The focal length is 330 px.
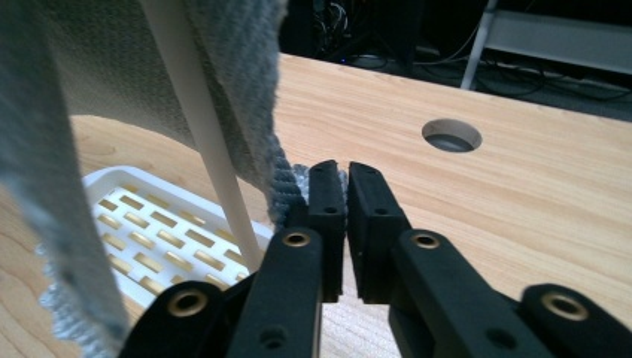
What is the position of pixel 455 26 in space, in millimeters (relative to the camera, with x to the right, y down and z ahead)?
(700, -764, 1611)

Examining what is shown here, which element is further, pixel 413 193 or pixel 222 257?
pixel 413 193

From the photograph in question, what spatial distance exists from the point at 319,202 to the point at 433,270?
0.03 meters

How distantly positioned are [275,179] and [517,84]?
1.81 m

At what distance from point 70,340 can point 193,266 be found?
0.224 ft

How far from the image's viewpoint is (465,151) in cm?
27.7

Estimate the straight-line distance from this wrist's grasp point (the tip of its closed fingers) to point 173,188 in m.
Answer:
0.14

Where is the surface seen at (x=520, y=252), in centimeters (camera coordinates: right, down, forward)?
(12.4, 4.5, 19.4)

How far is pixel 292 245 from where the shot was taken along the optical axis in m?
0.07

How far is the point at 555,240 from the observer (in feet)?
0.65

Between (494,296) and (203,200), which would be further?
(203,200)

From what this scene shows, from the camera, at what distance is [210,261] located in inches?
7.25

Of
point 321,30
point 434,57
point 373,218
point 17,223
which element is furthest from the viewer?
point 434,57

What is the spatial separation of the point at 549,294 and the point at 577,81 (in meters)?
1.94

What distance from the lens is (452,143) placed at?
0.937ft

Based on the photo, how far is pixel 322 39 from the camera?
1.55 meters

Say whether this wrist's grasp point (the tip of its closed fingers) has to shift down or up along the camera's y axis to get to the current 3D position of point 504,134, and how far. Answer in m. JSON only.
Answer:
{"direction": "up", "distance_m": 0.044}

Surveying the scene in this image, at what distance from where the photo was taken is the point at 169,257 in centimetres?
18.8

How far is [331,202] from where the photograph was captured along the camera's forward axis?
8.3 centimetres

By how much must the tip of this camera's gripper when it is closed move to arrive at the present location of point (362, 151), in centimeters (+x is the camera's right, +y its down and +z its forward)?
(3.1, -2.9, 15.8)

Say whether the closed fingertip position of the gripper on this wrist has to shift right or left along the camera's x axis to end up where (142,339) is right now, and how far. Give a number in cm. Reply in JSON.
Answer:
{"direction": "left", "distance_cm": 3.5}

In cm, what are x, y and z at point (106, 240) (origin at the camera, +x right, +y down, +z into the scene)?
(-12.9, 3.8, 19.9)

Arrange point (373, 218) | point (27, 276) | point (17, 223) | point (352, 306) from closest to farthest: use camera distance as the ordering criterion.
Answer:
point (373, 218) < point (352, 306) < point (27, 276) < point (17, 223)

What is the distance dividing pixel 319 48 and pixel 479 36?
2.268 ft

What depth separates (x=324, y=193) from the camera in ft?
0.29

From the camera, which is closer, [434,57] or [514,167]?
[514,167]

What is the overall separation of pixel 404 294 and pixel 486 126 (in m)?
0.27
